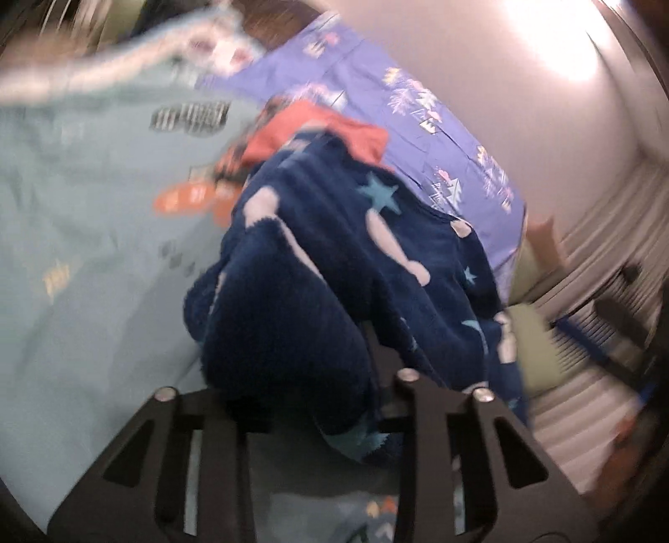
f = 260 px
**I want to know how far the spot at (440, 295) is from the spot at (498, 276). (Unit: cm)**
107.2 centimeters

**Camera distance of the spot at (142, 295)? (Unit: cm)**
12.9 centimeters

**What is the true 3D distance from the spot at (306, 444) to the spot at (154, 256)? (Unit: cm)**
15.9 centimeters

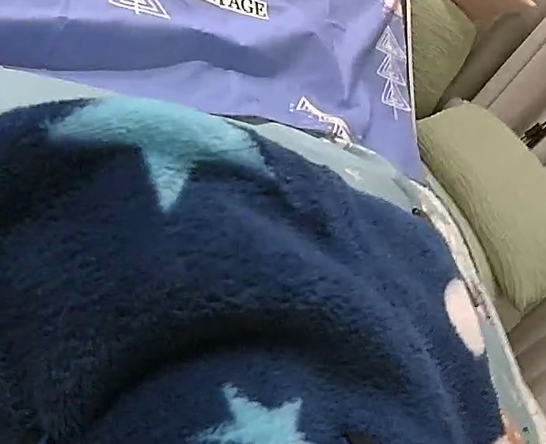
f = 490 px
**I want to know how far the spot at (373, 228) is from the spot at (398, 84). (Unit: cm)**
90.8 centimeters

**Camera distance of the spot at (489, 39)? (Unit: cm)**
132.6 centimeters

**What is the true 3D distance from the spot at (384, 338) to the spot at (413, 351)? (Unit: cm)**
1.3 centimeters

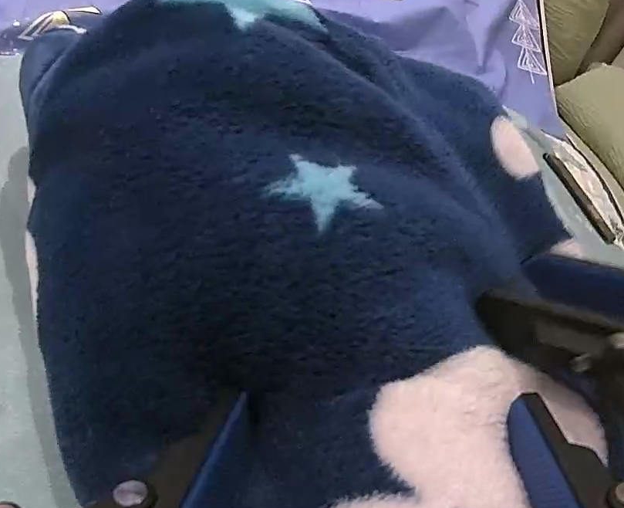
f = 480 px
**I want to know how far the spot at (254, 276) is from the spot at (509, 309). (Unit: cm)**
6.7 centimeters

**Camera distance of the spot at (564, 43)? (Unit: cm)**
105.8 centimeters

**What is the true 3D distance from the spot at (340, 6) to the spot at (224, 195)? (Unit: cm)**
63.0 centimeters

